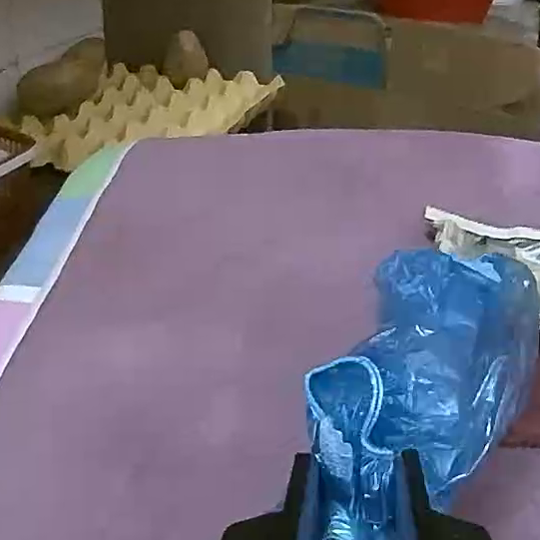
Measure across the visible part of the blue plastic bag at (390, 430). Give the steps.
Actual span ≈ 4.4 cm
Endpoints: (306, 380), (468, 476)
Span in pixels = sqrt((468 - 306)^2 + (476 - 380)^2) = 188 px
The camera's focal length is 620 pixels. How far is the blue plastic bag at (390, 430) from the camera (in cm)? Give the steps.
Distance = focal length * actual span / span in pixels = 620 * 4.4 / 188 = 14.5 cm
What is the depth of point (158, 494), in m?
0.20
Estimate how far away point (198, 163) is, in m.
0.41
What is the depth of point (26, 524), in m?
0.19
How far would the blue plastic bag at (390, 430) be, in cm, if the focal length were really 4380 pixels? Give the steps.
Distance = focal length * actual span / span in pixels = 4380 * 4.4 / 188 = 102.5 cm
